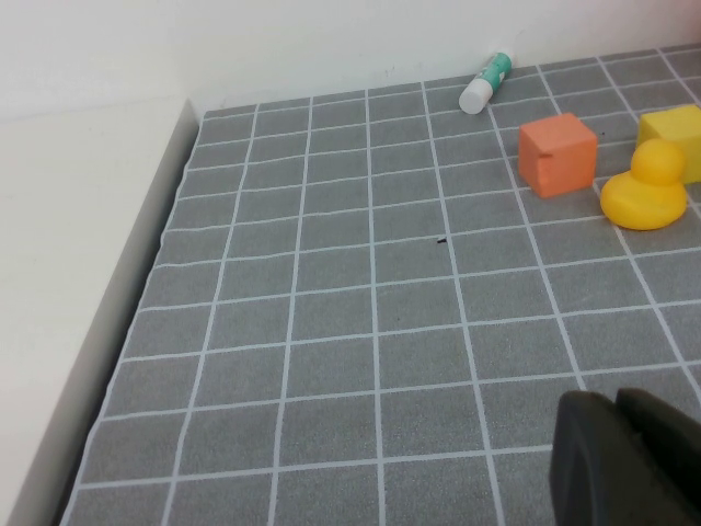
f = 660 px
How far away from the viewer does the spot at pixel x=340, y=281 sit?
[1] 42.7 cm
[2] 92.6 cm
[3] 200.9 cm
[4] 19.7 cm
1
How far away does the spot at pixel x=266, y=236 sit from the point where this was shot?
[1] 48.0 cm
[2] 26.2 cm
1
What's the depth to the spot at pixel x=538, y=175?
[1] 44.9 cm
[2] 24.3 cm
1
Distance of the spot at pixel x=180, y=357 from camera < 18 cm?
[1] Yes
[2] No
2
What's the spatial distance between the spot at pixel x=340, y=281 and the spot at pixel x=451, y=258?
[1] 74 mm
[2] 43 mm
1
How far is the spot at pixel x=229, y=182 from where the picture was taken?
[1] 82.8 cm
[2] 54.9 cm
2
